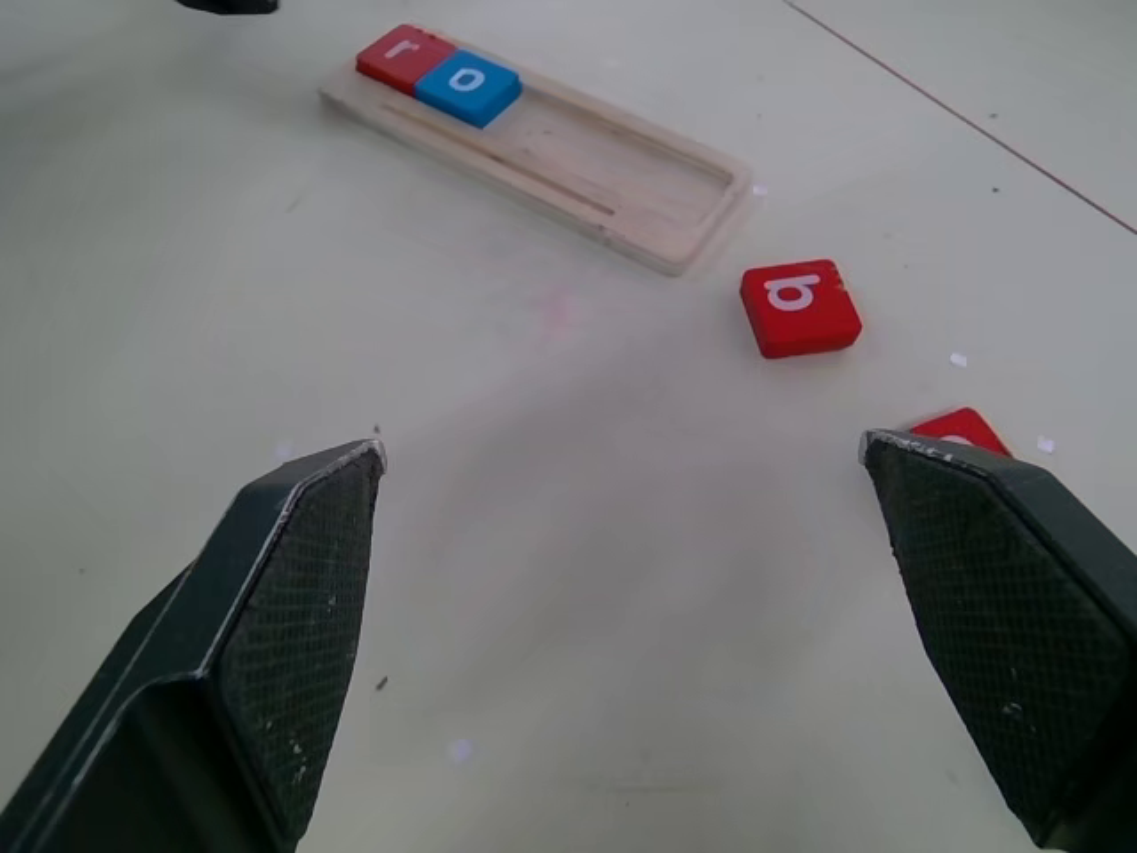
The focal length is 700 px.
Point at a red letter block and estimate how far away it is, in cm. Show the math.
Pixel: (800, 306)
Edges: (748, 316), (851, 301)
Span in the image = √((851 − 748)² + (316 − 301)²) = 104 px
Actual span ≈ 3.2 cm
Distance from the camera = focal length × actual span ÷ span in the image = 700 × 3.2 ÷ 104 = 21.5 cm
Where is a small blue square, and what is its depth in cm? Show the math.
Pixel: (468, 87)
Edges: (432, 70), (508, 105)
Span in the image = √((508 − 432)² + (105 − 70)²) = 84 px
Actual span ≈ 3.5 cm
Distance from the camera = focal length × actual span ÷ span in the image = 700 × 3.5 ÷ 84 = 29.2 cm
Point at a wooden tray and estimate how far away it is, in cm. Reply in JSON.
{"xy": [622, 178], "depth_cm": 25.9}
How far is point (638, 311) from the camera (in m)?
0.227
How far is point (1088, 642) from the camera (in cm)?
6.0
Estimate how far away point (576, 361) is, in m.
0.216
